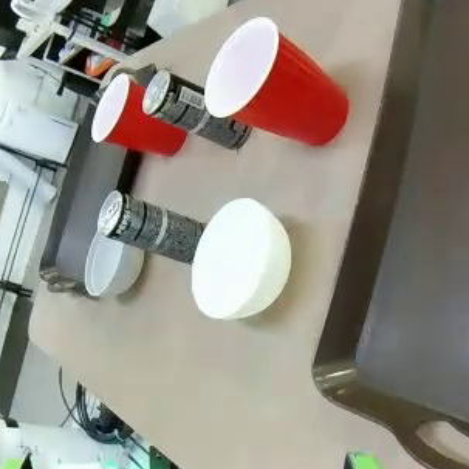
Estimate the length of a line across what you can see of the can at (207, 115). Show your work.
Real span: about 12.4 cm
Endpoints: (147, 87), (248, 135)
Span in the image = sqrt((248 - 147)^2 + (135 - 87)^2) = 112 px
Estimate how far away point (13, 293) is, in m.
4.237
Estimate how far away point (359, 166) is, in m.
0.454
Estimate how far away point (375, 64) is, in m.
0.459
